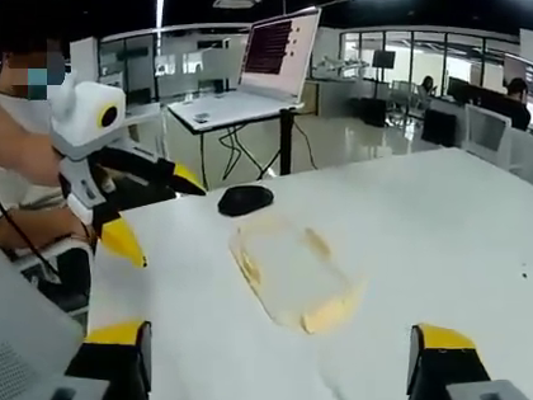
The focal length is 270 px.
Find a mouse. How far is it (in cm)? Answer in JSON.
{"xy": [241, 201], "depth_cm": 45.8}
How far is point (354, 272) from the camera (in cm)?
32.9
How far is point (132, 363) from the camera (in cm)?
6.6
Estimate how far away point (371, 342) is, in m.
0.234
